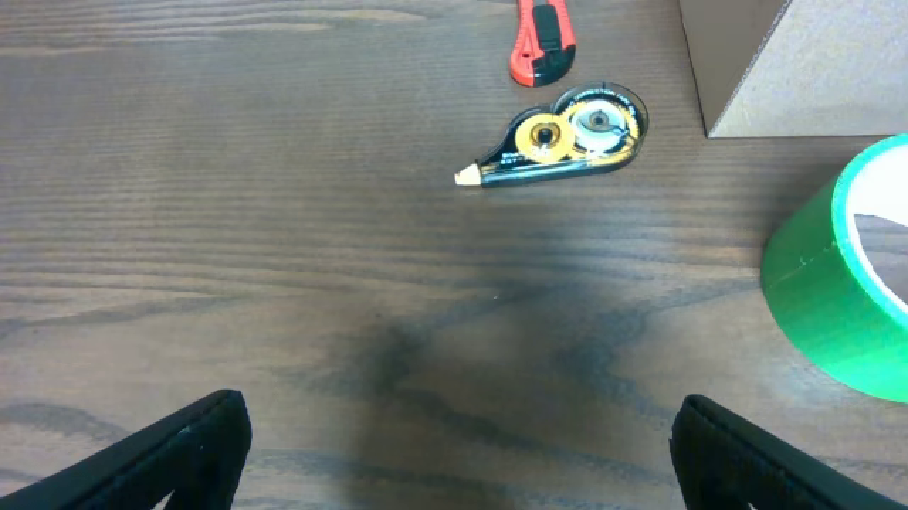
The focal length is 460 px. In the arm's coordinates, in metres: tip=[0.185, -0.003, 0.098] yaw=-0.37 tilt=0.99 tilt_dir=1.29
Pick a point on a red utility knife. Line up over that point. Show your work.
Red utility knife: pixel (544, 51)
Spot straight below the gripper: (486, 468)
Gap right in the picture ≈ 0.040 m
Gap up in the picture ≈ 0.217 m
Picture right, in the arm's axes = (cos(yaw), sin(yaw)) = (cos(-0.37), sin(-0.37)) = (0.932, -0.362)
Picture up, in the arm's axes = (-sin(yaw), cos(yaw)) = (0.362, 0.932)
Move = gap right × picture right + gap up × picture up = 0.040 × (0.932, -0.362) + 0.217 × (0.362, 0.932) = (0.116, 0.188) m
New position = tip + move = (0.185, -0.003) + (0.116, 0.188) = (0.301, 0.185) m
Length of the move = √(0.116² + 0.188²) = 0.221 m
Lined up before the move (within 0.02 m)? 0.221 ≥ 0.02, so no
